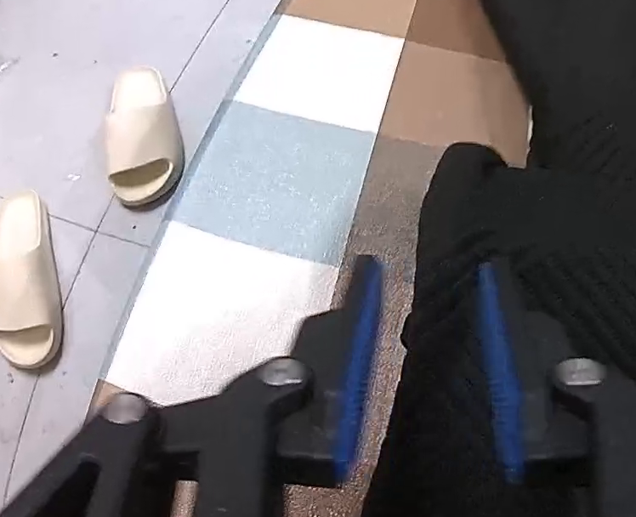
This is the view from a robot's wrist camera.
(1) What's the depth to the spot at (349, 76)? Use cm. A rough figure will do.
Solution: 25 cm
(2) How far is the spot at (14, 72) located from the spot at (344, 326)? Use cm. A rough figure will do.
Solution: 118 cm
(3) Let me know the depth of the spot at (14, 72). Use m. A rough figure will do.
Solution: 0.98 m
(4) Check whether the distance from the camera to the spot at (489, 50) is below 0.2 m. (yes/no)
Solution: no
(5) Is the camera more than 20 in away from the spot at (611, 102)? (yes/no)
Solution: no
